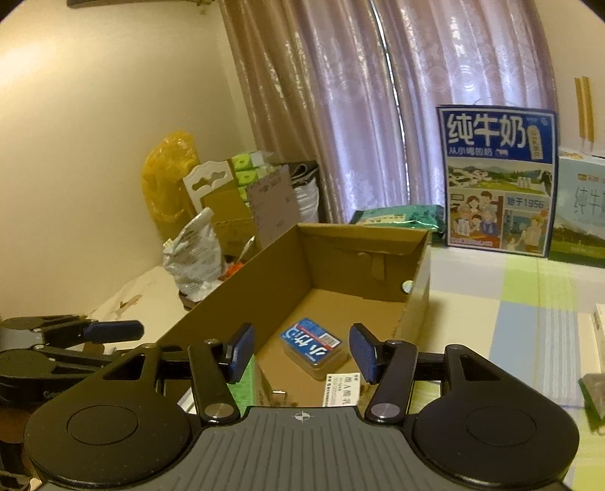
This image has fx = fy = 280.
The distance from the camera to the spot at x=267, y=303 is 410 millimeters.
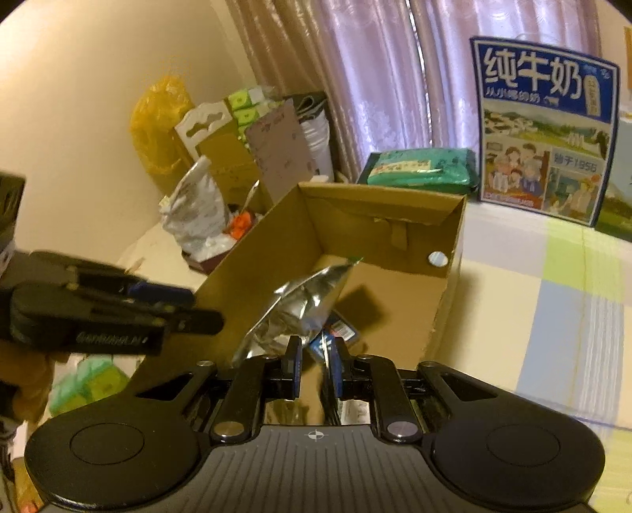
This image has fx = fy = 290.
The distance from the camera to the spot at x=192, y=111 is 1137 millimeters.
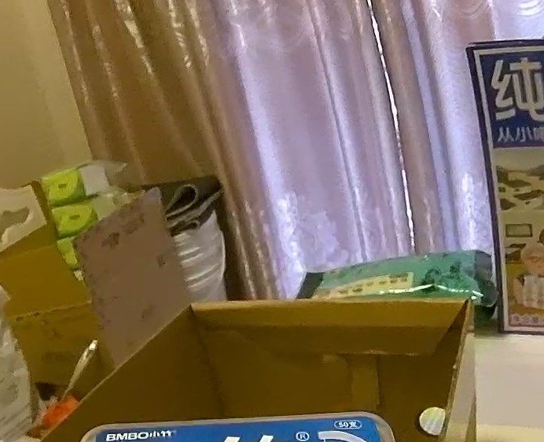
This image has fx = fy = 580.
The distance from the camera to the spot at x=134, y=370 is 377 millimeters.
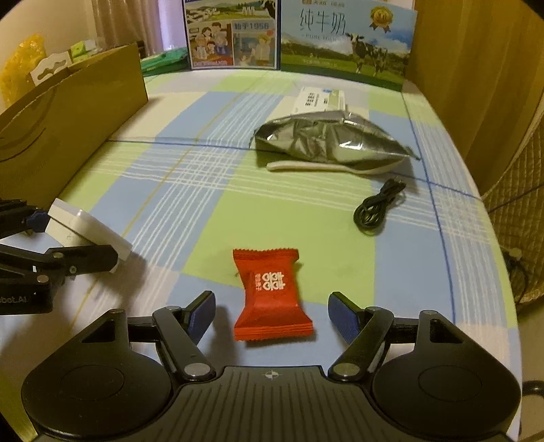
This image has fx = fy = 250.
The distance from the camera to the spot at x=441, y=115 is 564 millimeters.
